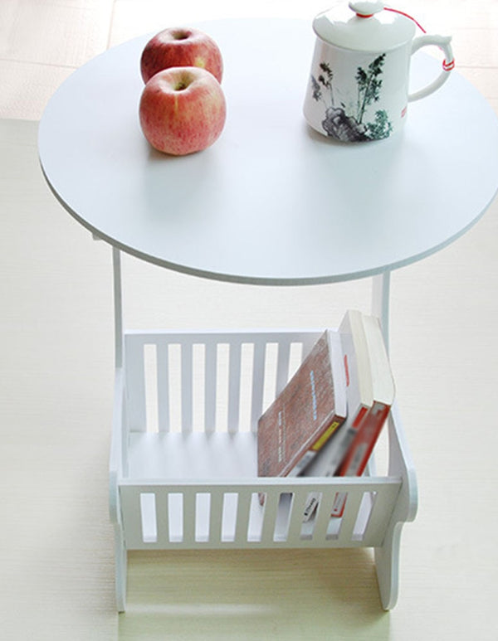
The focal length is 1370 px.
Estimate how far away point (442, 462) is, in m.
1.690
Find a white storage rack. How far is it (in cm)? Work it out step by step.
Pixel: (219, 454)
Endpoints: (117, 390), (398, 549)
Span in the image = sqrt((398 - 117)^2 + (549 - 390)^2) = 323 px
True span ≈ 37.1 cm
Distance from the camera = focal length * true span / span in the image = 1370 * 37.1 / 323 = 157.4 cm
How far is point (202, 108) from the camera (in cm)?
123.6
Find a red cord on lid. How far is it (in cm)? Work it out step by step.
Pixel: (406, 16)
Endpoints: (384, 7), (426, 31)
Span in the image = sqrt((426 - 384)^2 + (31 - 7)^2) = 48 px
True span ≈ 4.5 cm
Distance from the camera = focal length * true span / span in the image = 1370 * 4.5 / 48 = 128.4 cm
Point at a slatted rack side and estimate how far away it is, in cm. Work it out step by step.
Pixel: (251, 515)
Endpoints: (124, 517), (391, 510)
Span in the image = sqrt((391 - 124)^2 + (517 - 510)^2) = 267 px
True span ≈ 29.1 cm
Distance from the camera = focal length * true span / span in the image = 1370 * 29.1 / 267 = 149.3 cm
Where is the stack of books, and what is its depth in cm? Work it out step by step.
Pixel: (330, 408)
Endpoints: (304, 517), (377, 318)
Span in the image = sqrt((377 - 304)^2 + (517 - 318)^2) = 212 px
True span ≈ 22.3 cm
Distance from the camera = focal length * true span / span in the image = 1370 * 22.3 / 212 = 144.1 cm
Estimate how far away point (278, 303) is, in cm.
190.2
